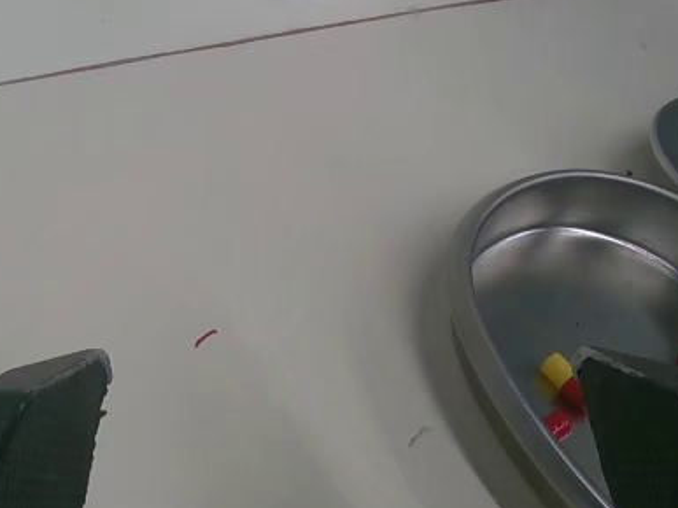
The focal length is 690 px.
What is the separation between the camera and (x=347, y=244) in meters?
0.22

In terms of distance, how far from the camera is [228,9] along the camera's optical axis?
0.32 metres

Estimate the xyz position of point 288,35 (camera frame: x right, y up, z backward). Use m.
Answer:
(-0.023, 0.094, -0.308)

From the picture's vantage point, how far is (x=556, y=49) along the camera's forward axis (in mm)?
338

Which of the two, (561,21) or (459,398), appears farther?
(561,21)

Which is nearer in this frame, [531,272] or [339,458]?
[339,458]

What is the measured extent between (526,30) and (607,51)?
0.04 meters

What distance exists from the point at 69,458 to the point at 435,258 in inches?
6.20

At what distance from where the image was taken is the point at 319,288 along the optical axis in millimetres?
206

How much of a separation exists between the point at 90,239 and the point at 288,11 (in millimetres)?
167

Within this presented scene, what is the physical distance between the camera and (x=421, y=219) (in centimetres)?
23.4

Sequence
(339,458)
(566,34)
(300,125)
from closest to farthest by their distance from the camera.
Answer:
(339,458) < (300,125) < (566,34)

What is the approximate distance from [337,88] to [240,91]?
0.130 ft

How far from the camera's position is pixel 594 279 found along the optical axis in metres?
0.23

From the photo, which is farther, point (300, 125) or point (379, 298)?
point (300, 125)

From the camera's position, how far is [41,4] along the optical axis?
0.30m

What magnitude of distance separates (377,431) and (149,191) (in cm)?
10.9

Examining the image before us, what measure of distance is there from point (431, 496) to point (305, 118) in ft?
0.50

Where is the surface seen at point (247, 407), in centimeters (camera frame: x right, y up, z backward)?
(-2.3, -3.9, -17.3)

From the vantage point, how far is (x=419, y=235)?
0.750 feet

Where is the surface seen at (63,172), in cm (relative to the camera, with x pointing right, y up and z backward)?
(-9.1, 2.7, -22.4)

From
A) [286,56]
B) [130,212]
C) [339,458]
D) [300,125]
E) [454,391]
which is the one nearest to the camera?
[339,458]

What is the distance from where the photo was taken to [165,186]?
227 millimetres
